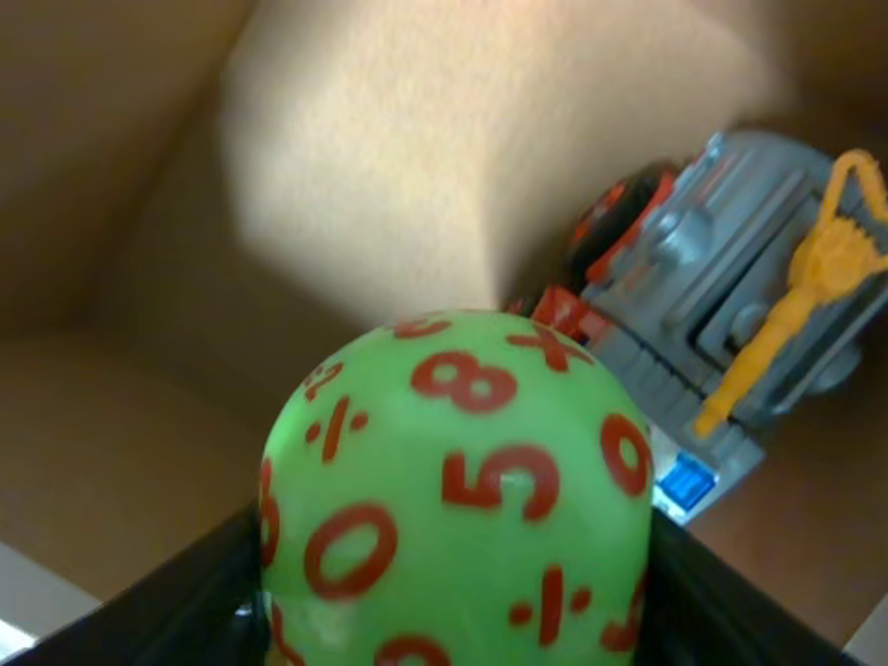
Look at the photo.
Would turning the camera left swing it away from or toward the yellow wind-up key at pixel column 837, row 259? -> Away from.
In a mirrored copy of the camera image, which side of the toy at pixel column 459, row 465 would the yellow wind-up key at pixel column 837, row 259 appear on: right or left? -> Left.
